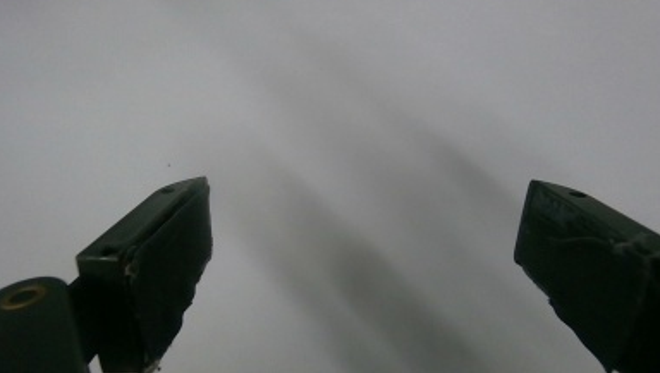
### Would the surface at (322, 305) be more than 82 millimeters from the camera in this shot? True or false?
true

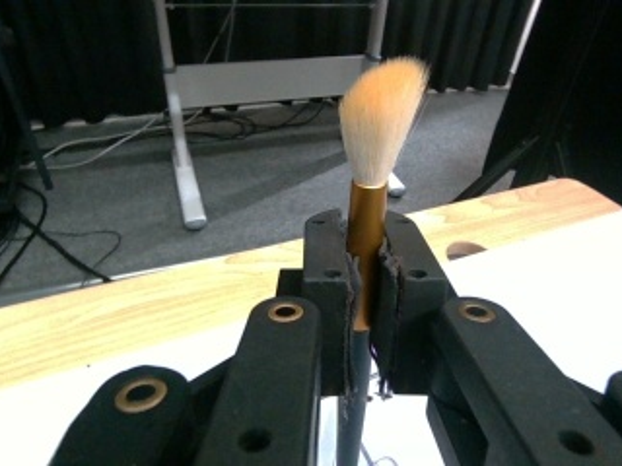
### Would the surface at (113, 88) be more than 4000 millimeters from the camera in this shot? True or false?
false

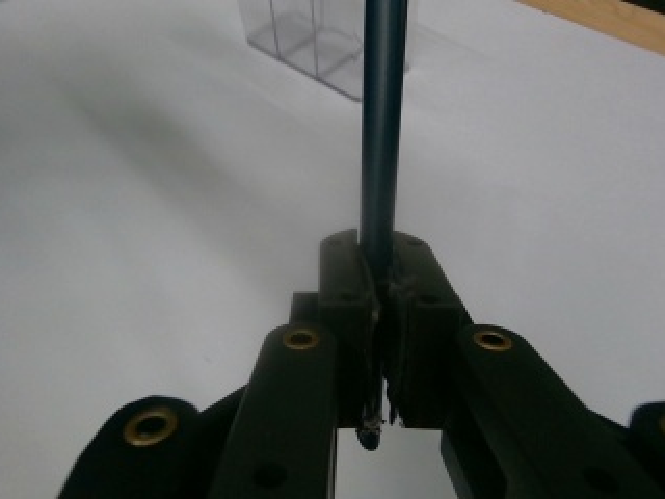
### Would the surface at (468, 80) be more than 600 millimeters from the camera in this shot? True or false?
false

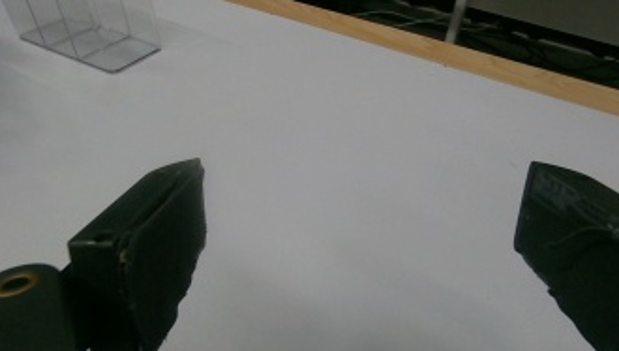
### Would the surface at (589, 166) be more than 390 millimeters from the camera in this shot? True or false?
false

